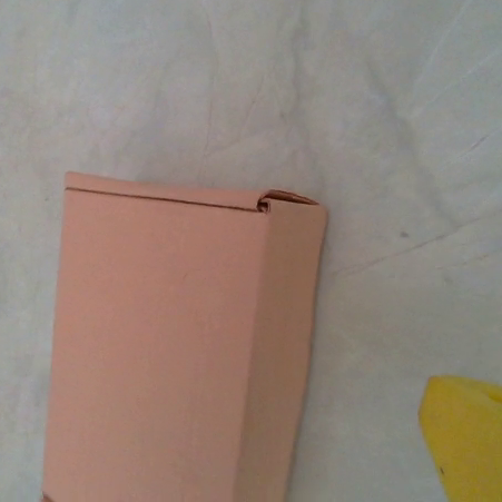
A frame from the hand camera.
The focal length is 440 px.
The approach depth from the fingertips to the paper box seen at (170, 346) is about 1.9 in.
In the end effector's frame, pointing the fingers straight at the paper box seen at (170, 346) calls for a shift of 0.4 in left and 1.0 in down.
